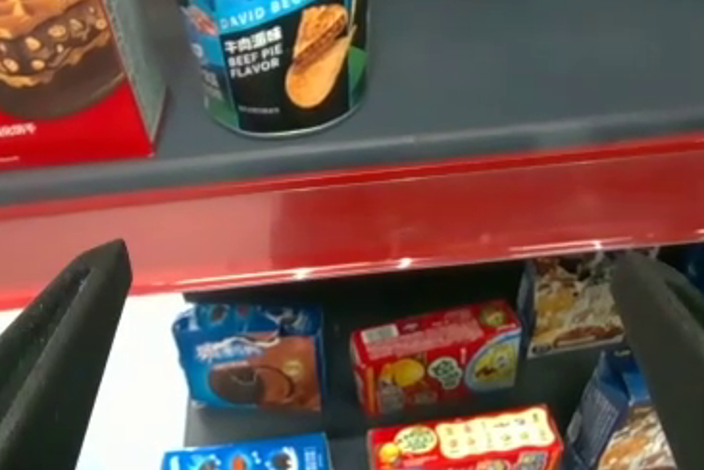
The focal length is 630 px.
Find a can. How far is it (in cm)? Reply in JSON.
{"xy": [272, 0], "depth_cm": 20.7}
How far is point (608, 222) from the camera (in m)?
0.241
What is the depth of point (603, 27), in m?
0.275
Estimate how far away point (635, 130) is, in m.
0.232
